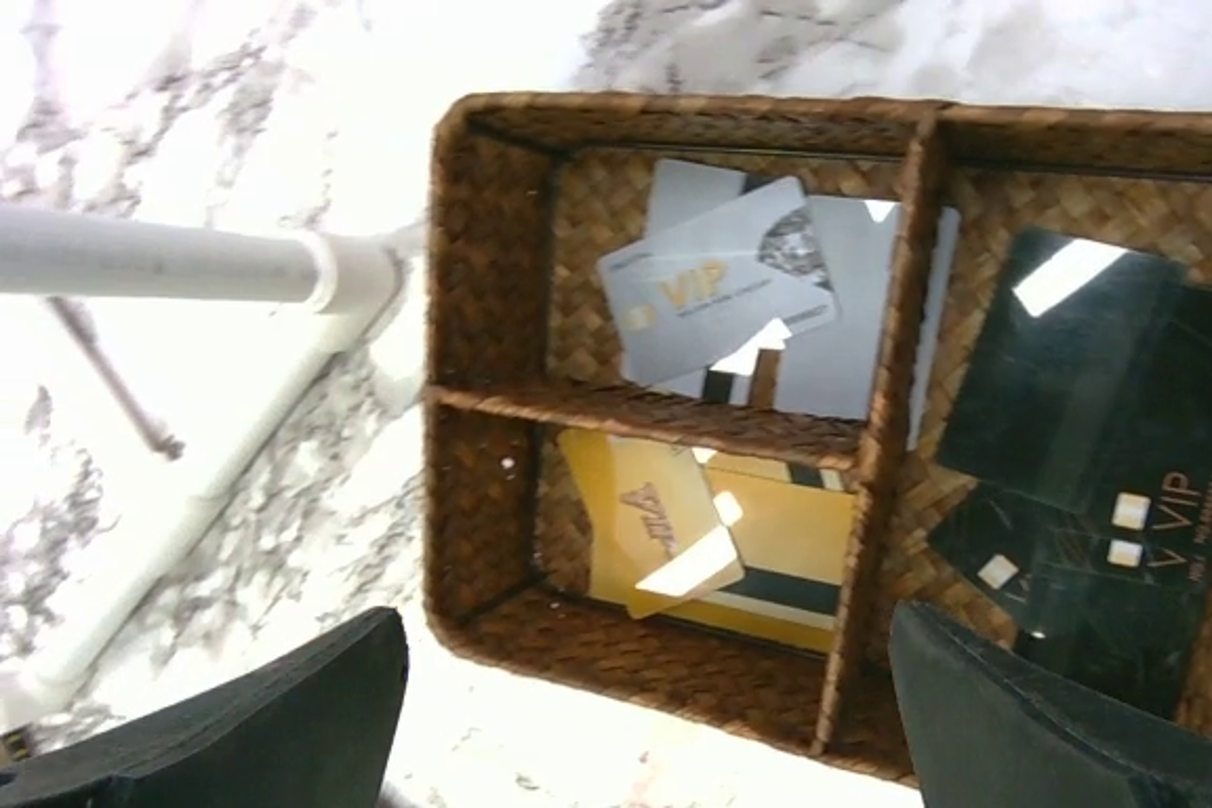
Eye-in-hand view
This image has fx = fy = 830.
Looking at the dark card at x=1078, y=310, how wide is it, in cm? 5.2 centimeters wide.
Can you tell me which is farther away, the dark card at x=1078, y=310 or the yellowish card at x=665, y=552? The more distant is the yellowish card.
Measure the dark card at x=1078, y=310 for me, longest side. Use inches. It's about 3.3 inches long.
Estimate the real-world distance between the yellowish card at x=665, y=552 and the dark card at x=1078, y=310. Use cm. It comes to 17.5 centimeters.
